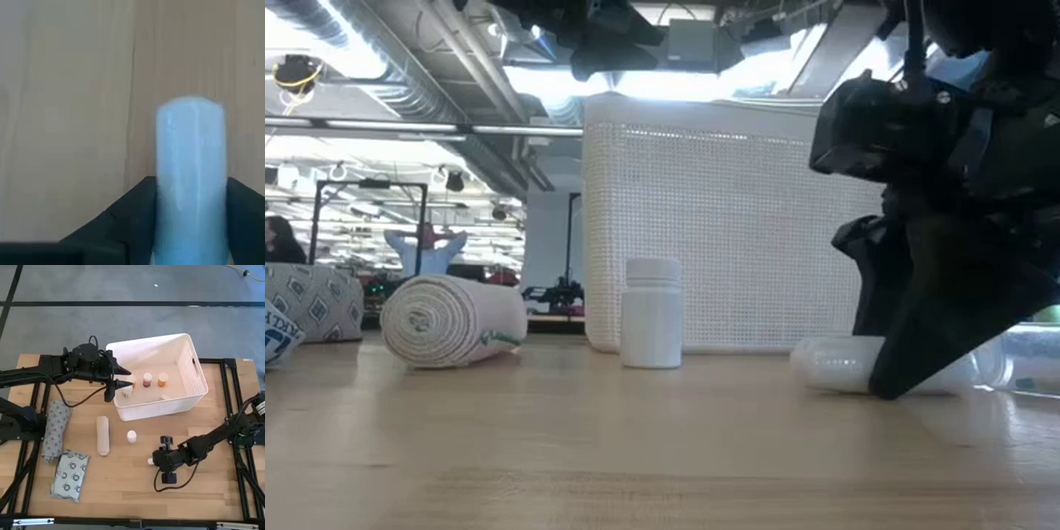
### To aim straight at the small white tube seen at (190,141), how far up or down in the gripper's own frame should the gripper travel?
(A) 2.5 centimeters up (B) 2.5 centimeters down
A

